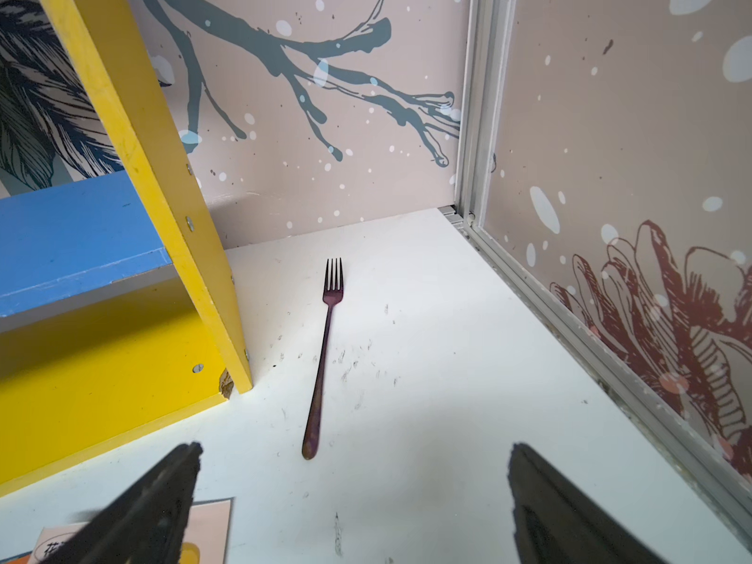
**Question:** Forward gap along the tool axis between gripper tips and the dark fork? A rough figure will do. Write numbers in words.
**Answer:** One hundred sixty-nine millimetres

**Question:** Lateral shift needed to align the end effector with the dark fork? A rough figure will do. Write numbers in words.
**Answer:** Left by twenty-seven millimetres

